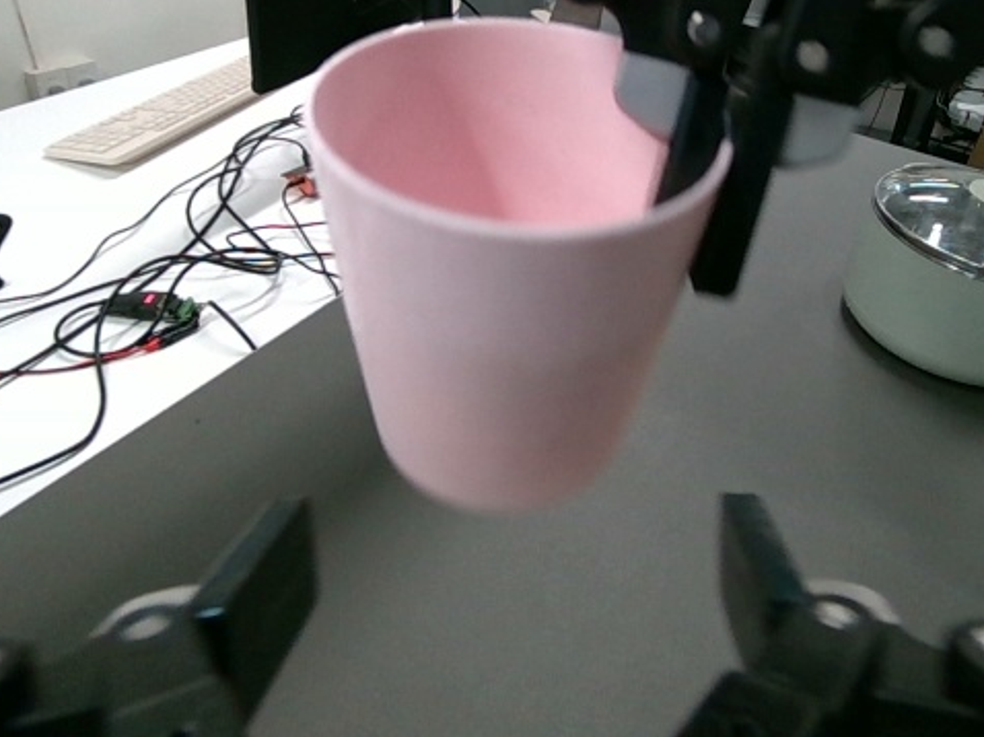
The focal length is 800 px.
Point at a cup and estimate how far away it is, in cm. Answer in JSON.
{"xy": [513, 266], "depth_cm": 13.8}
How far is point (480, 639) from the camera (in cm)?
53.5
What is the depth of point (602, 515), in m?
0.626
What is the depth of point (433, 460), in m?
0.180
